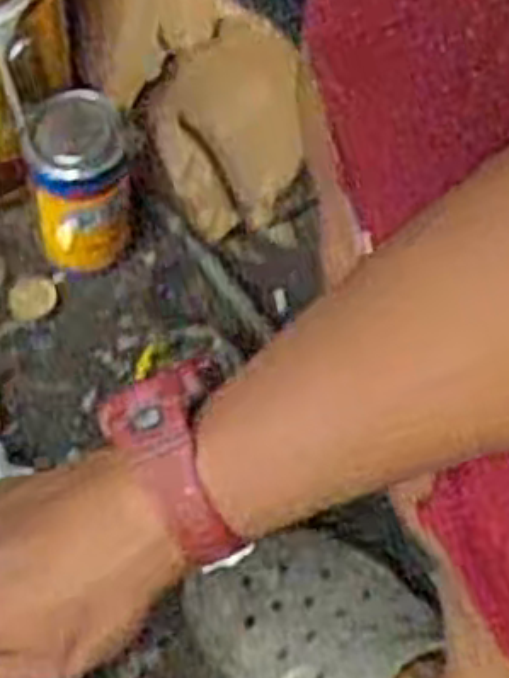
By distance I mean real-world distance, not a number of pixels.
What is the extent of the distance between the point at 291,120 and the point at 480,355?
51.8cm

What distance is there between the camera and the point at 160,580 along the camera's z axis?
443mm

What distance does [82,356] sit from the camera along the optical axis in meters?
0.866

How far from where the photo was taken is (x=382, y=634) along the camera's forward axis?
715 mm

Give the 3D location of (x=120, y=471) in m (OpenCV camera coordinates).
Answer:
(-0.051, 0.050, 0.439)

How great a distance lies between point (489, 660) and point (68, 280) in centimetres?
43.0

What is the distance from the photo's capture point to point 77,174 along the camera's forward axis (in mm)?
792

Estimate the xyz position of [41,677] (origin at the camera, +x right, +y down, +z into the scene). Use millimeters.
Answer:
(-86, 136, 466)

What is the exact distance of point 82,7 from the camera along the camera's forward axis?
0.771 m

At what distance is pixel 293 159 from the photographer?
89.0 centimetres

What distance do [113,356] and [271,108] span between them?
0.217m

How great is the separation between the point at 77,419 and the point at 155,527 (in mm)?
423

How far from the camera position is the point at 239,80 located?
0.848m

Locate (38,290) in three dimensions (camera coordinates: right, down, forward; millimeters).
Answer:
(-163, -37, 872)

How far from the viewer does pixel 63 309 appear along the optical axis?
87.4 cm

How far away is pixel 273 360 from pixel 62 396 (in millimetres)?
444

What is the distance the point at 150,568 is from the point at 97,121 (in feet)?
1.548

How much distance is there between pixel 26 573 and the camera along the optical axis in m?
0.451
